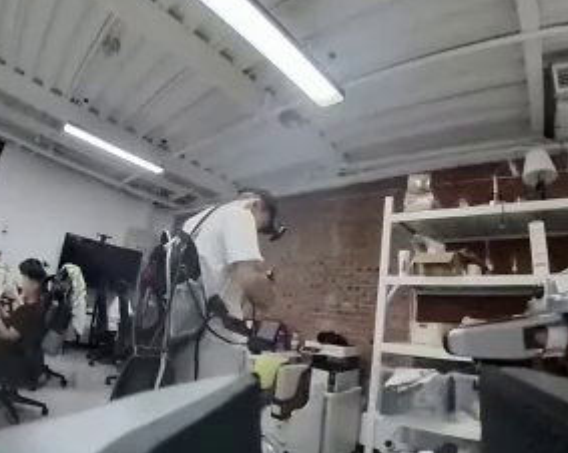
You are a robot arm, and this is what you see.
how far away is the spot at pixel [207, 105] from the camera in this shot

Around 2.89 m.

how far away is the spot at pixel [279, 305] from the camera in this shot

Around 3.34 m.

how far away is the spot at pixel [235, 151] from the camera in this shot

Around 3.69 m.

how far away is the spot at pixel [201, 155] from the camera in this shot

Around 3.98 m.

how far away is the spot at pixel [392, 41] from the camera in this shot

Around 1.71 m.

